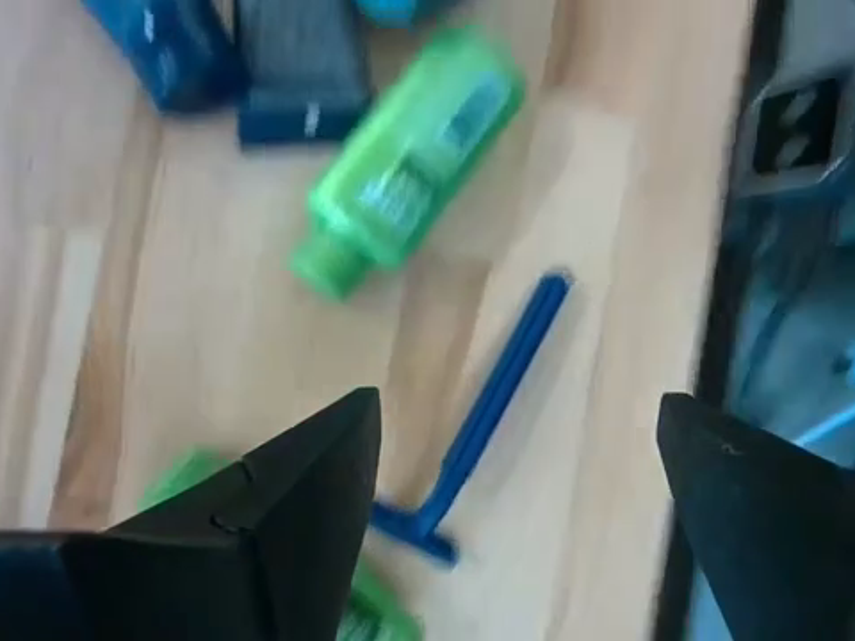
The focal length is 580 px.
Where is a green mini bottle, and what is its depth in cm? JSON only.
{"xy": [383, 193], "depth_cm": 17.9}
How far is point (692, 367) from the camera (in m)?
0.255
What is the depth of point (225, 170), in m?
0.186
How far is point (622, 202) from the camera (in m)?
0.239
